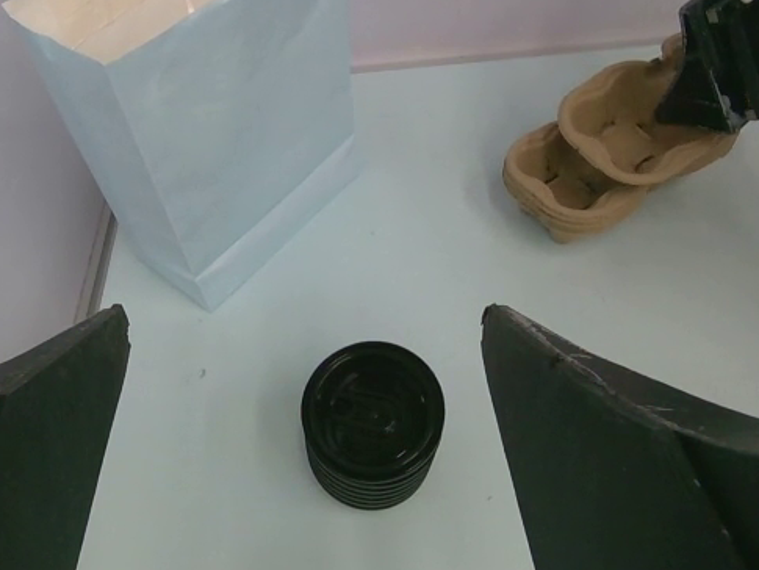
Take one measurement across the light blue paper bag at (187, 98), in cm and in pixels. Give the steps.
Real size ≈ 22.5 cm
Edges: (83, 153), (347, 16)
Size in pixels = √((347 - 83)² + (153 - 16)²) = 297 px
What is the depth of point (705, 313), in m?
0.489
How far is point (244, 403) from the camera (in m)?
0.486
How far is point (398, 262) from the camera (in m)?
0.552
